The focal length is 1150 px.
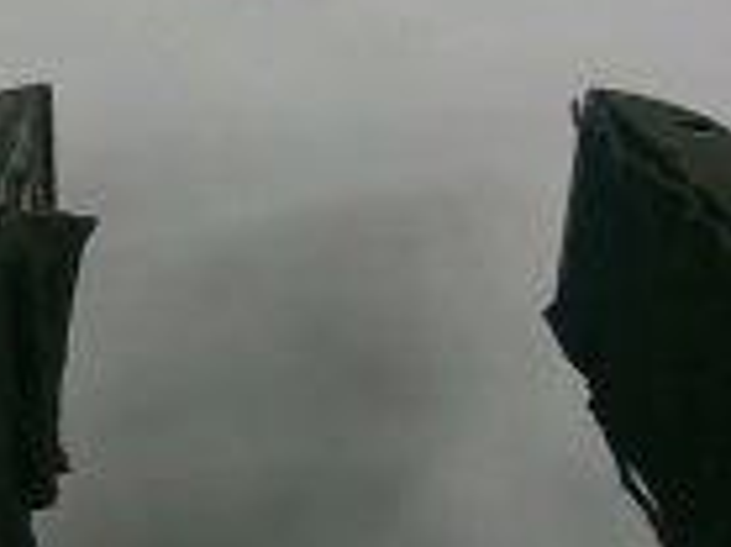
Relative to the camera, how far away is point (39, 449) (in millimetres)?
87

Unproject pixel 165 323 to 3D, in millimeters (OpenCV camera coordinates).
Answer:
(-22, 5, 126)

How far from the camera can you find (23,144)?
0.09 m

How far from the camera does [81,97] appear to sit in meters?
0.14

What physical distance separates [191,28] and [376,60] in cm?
2.4

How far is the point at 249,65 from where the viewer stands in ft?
0.47

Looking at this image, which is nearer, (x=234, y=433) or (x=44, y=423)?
(x=44, y=423)

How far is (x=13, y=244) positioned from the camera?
0.08m

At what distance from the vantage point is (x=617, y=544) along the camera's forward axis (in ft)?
0.42

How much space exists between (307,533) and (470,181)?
0.158 feet

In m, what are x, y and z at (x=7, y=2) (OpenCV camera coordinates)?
(-0.046, -0.035, 0.141)

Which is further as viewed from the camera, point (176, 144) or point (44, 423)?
point (176, 144)

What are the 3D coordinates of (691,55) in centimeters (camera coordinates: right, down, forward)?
(4.4, -3.0, 16.0)

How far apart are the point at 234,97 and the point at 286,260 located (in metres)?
0.02

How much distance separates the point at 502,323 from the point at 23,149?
6.3cm

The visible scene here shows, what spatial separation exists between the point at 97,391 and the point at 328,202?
0.04 meters

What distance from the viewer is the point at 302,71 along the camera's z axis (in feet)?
0.48

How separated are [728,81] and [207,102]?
0.07 metres

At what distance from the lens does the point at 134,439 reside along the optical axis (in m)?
0.12

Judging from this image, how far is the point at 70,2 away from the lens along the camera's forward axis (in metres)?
0.14
